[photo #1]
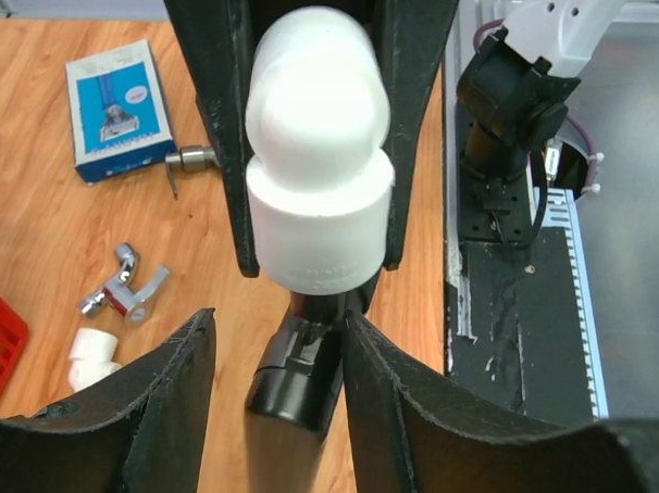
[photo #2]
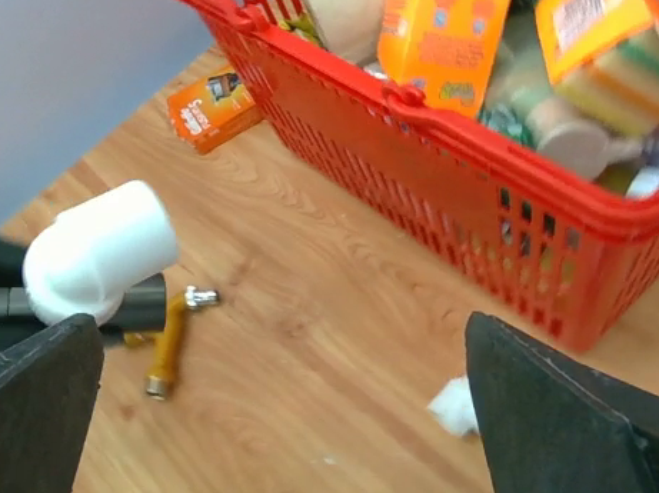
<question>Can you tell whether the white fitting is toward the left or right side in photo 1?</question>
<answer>left</answer>
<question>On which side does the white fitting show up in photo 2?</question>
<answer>left</answer>
